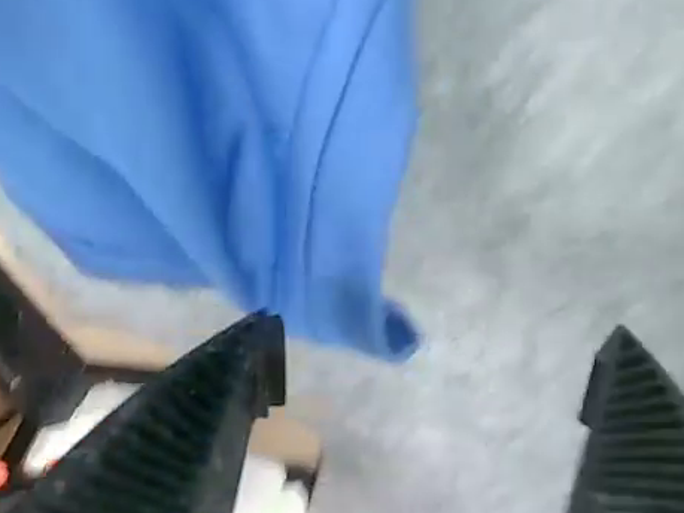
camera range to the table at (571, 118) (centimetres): 18
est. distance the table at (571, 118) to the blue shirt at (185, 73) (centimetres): 10
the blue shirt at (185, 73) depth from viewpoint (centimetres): 17
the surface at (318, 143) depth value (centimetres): 18
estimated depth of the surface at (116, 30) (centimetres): 16
